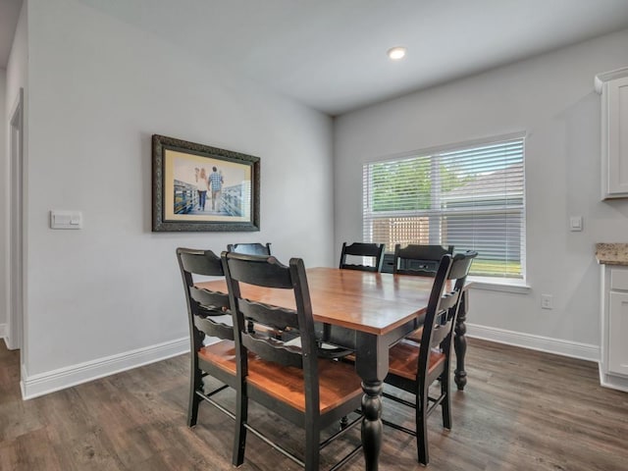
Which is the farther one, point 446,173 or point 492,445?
point 446,173

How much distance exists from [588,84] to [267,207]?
302 cm

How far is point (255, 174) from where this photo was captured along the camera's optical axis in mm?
3395

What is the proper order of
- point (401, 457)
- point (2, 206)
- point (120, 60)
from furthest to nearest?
1. point (2, 206)
2. point (120, 60)
3. point (401, 457)

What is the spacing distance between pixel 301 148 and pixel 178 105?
1.56 metres

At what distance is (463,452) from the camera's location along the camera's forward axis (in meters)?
1.57

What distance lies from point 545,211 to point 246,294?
270 centimetres

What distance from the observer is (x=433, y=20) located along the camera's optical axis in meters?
2.39

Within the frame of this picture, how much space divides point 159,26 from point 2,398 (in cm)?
277

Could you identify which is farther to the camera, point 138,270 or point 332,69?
point 332,69

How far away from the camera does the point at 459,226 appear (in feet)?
11.2

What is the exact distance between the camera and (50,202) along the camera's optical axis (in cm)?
216

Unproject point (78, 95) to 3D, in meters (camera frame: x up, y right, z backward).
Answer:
(0.96, -1.62, -2.27)

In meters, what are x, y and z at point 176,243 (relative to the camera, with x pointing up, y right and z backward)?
(-0.07, -1.18, -2.81)

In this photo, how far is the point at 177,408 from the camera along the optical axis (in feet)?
6.40

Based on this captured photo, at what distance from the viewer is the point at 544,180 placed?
288 centimetres

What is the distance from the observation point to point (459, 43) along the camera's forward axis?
8.84 ft

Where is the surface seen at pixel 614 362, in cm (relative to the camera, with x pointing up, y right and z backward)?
(-83, 196, -215)

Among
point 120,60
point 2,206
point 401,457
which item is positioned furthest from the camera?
point 2,206

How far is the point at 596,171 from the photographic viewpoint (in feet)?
8.63

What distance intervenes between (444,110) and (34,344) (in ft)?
13.1

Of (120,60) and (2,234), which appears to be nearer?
(120,60)

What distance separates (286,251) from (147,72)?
2.14 metres
